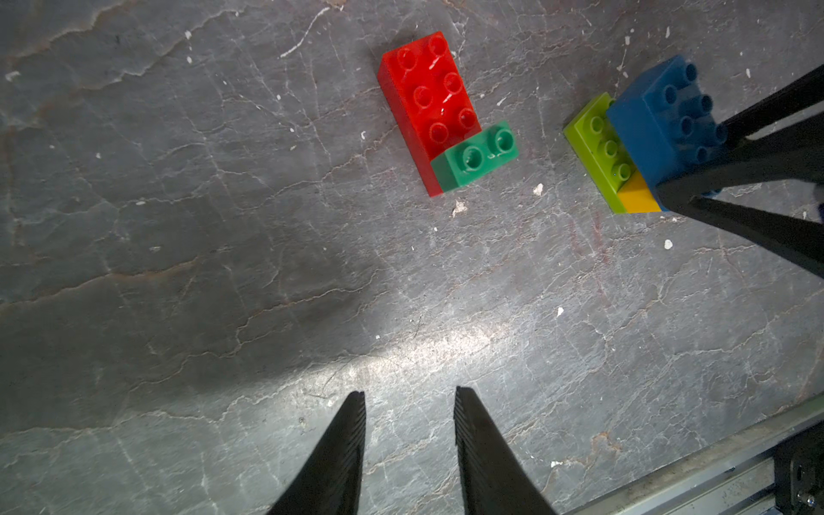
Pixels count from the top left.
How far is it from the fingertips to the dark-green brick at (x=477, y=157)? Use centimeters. 9.1 centimeters.
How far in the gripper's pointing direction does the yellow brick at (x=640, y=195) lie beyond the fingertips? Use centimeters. 9.7 centimeters.
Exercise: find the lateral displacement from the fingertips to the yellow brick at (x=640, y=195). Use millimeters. 132 millimeters right.
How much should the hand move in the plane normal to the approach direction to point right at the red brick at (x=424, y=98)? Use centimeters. 0.7 centimeters right / 8.6 centimeters up.
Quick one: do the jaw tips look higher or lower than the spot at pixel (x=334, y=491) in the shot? Higher.
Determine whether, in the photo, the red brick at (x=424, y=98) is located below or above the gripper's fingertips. Above.
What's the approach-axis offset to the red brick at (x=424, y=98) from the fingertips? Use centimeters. 8.2 centimeters.
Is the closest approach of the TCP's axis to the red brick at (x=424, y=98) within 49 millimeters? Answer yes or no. No.
